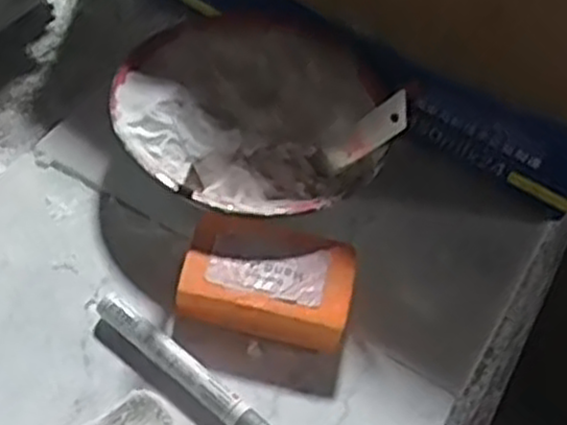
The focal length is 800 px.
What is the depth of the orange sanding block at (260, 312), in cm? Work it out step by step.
Edges: (184, 258), (351, 304)
Actual size ≈ 9.8 cm
Size in the image = sqrt((351 - 184)^2 + (304 - 258)^2) = 173 px
Depth = focal length * actual size / size in the image = 800 * 9.8 / 173 = 45.3 cm
